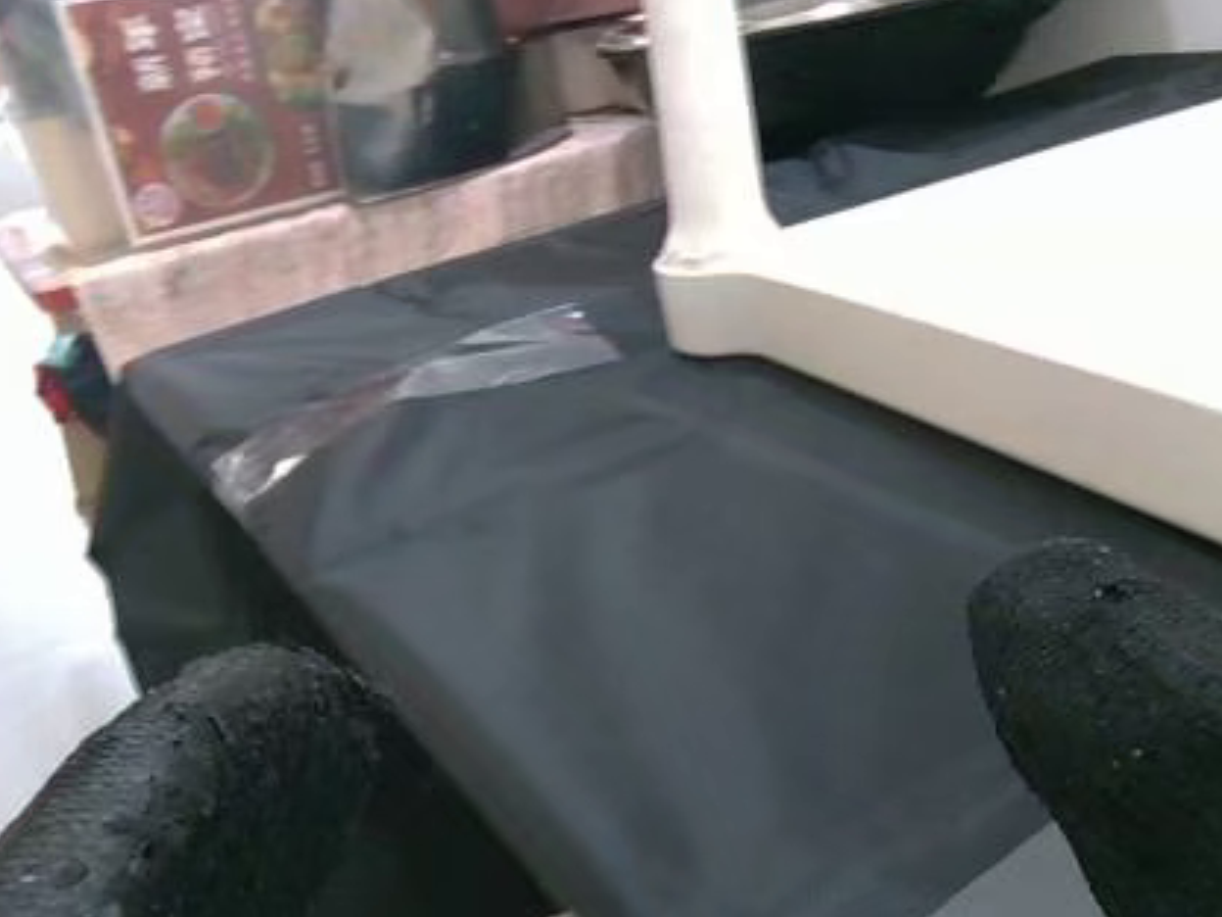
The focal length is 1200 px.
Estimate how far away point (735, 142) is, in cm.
45.1
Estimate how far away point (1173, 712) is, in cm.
7.7
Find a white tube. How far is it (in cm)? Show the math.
Pixel: (700, 74)
Edges: (649, 61), (742, 52)
Apparent size = √((742 - 649)² + (61 - 52)²) = 93 px
Physical size ≈ 3.5 cm
Distance from the camera = focal length × physical size / apparent size = 1200 × 3.5 / 93 = 45.2 cm
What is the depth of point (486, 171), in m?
1.062
